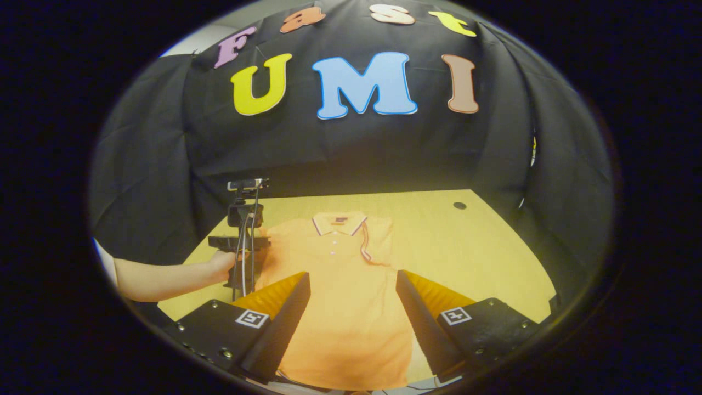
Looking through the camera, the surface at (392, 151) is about 610 mm away.
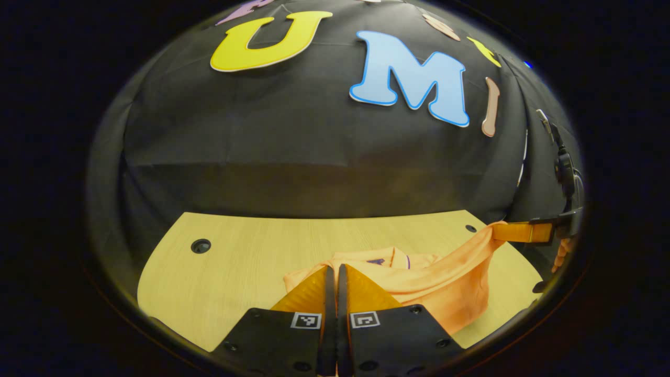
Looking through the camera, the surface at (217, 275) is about 244 mm away.
